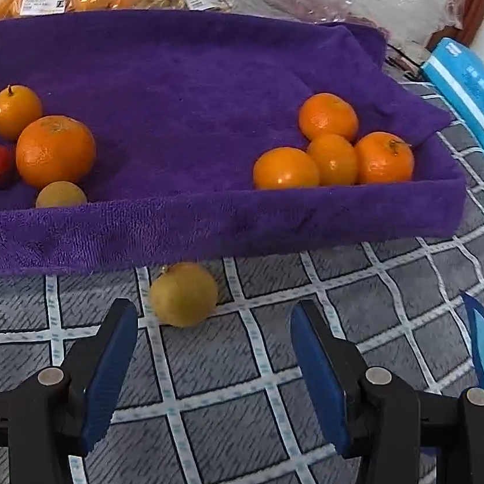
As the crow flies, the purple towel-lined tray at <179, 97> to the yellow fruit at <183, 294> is 15.2 centimeters.
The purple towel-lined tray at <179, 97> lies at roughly 23.7 centimeters from the camera.
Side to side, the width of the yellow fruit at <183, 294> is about 2.7 centimeters.
